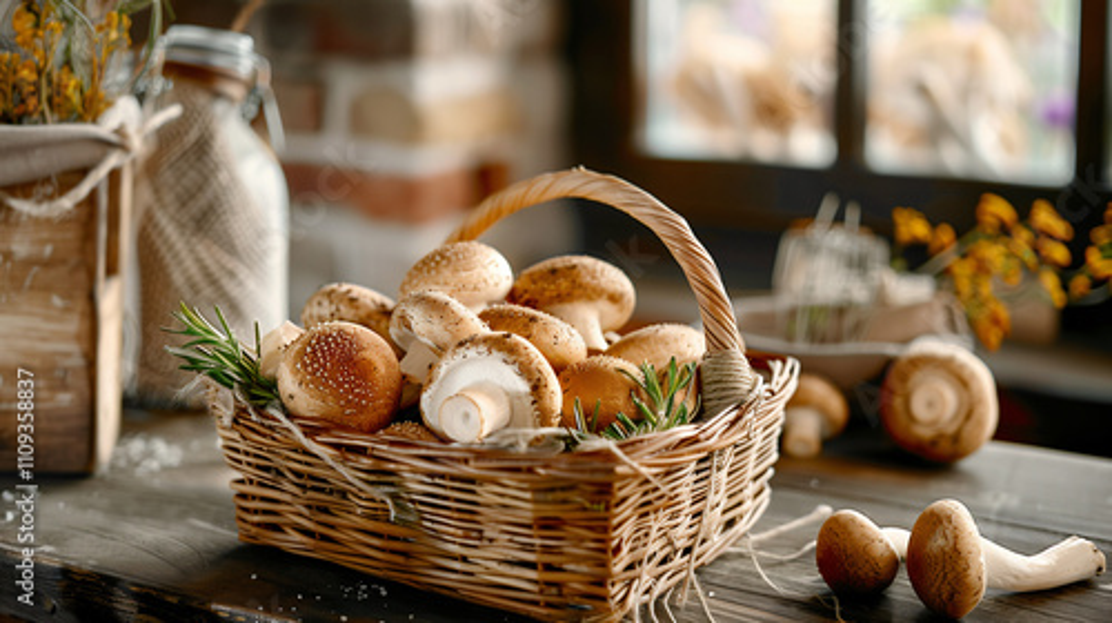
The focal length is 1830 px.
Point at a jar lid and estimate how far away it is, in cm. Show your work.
Position in the image: (212, 50)
Edge pixels: (163, 38), (256, 58)
Span in the image = sqrt((256 - 163)^2 + (58 - 38)^2) = 95 px
Physical span ≈ 5.8 cm
Depth = focal length * physical span / span in the image = 1830 * 5.8 / 95 = 111.7 cm
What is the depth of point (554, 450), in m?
0.818
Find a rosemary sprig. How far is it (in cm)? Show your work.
Position in the image: (648, 410)
Edge pixels: (570, 441), (695, 377)
Span in the image = sqrt((695 - 570)^2 + (441 - 377)^2) = 140 px
Physical span ≈ 6.5 cm
Depth = focal length * physical span / span in the image = 1830 * 6.5 / 140 = 85.0 cm
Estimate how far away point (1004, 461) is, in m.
1.057
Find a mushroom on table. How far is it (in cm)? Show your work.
Position in the image: (939, 401)
Edge pixels: (910, 345), (968, 455)
Span in the image = sqrt((968 - 910)^2 + (455 - 345)^2) = 124 px
Physical span ≈ 6.9 cm
Depth = focal length * physical span / span in the image = 1830 * 6.9 / 124 = 101.8 cm
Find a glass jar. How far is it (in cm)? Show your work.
Position in the image: (212, 199)
Edge pixels: (194, 399), (221, 30)
Span in the image = sqrt((221 - 194)^2 + (399 - 30)^2) = 370 px
Physical span ≈ 22.6 cm
Depth = focal length * physical span / span in the image = 1830 * 22.6 / 370 = 111.8 cm
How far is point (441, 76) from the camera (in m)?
1.478
